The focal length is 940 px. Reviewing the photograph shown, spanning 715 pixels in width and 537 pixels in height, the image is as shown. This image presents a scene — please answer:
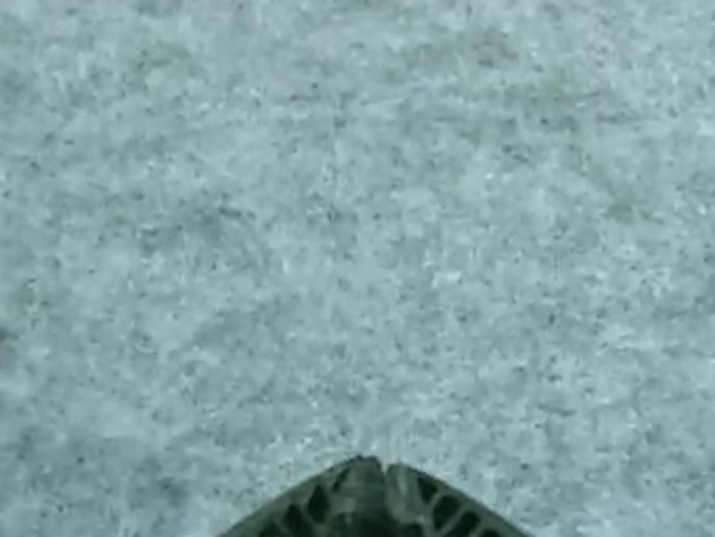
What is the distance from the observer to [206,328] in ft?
0.567

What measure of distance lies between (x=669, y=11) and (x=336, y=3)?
0.071 meters

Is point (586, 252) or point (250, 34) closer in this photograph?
point (586, 252)

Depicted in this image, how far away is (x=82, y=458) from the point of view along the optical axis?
0.164m

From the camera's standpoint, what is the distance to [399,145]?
0.615ft

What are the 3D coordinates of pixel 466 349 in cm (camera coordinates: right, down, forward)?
(2.0, 1.5, 17.0)

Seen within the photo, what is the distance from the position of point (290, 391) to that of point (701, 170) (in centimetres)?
9.1

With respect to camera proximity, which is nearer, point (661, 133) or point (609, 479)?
point (609, 479)

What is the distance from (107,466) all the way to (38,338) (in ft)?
0.089

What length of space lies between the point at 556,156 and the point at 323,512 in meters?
0.098

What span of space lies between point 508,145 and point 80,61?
87 millimetres

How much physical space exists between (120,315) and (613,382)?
0.089 meters

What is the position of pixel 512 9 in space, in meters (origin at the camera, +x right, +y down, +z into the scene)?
(0.033, -0.055, 0.200)

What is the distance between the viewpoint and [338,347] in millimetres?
171

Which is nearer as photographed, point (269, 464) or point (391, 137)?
point (269, 464)

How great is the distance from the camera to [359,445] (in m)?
0.163

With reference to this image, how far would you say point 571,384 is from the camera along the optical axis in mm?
166

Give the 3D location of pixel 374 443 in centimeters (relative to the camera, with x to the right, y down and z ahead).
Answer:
(0.3, 3.0, 16.3)

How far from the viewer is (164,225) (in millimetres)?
182

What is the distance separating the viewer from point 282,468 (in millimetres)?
162

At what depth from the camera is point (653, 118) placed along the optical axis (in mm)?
189
